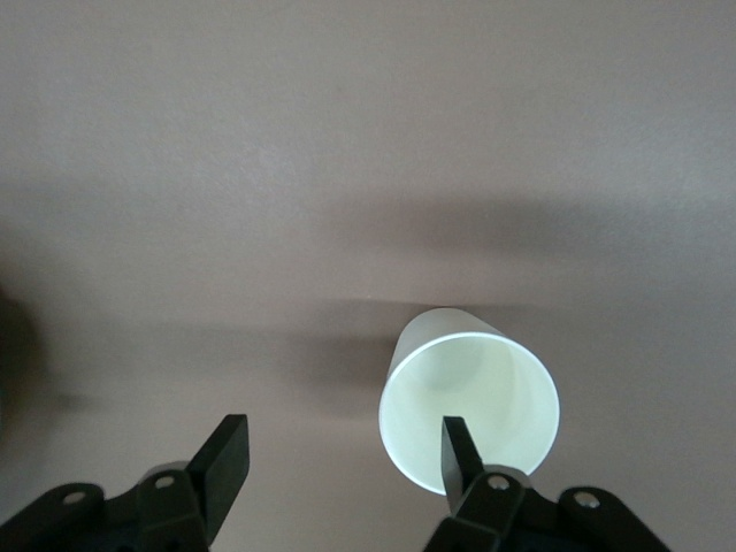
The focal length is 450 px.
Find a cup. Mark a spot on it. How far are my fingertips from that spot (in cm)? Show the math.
Where the fingertips would meet: pixel (343, 449), depth ≈ 16.4 cm
Cup: pixel (455, 367), depth ≈ 27.0 cm
Forward = object depth - fingertip depth = 27.0 - 16.4 = 10.6 cm
Right of the fingertips ≈ 6.1 cm
Down from the fingertips ≈ -1.0 cm
Distance = √(forward² + right² + down²) = √(10.6² + 6.1² + (-1.0)²) = 12.3 cm
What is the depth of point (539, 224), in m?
0.26
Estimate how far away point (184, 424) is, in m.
0.28
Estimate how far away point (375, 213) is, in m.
0.26
